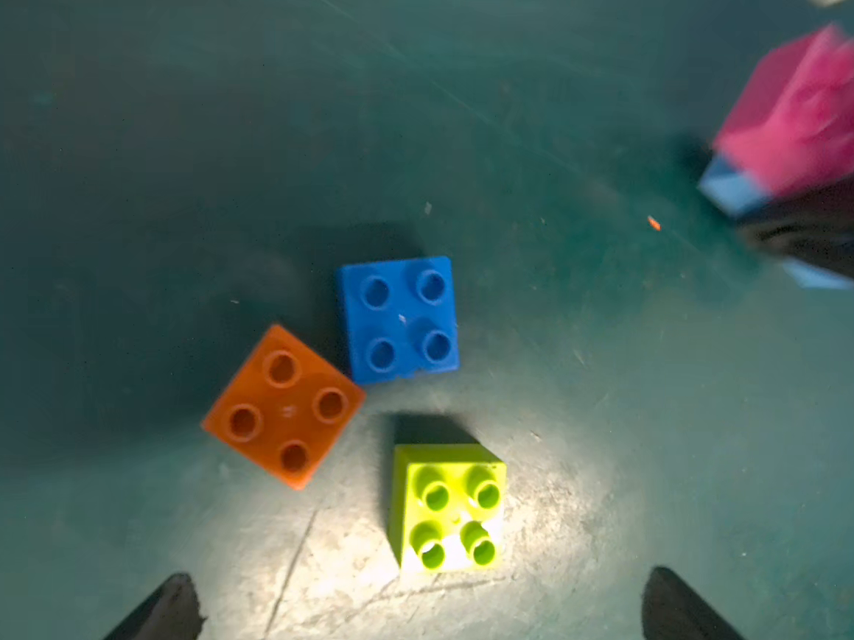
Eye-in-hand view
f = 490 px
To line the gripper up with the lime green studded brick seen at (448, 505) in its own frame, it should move 0.3 inches to the right and 1.1 inches down.
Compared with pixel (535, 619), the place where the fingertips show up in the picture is higher.
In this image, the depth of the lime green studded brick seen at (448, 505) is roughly 5.6 inches.
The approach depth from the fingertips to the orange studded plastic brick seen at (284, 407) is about 1.6 inches.
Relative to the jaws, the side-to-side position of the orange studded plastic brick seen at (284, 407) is 1.4 inches to the left.
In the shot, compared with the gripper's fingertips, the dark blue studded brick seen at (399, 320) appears higher.
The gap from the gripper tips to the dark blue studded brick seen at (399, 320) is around 2.3 inches.
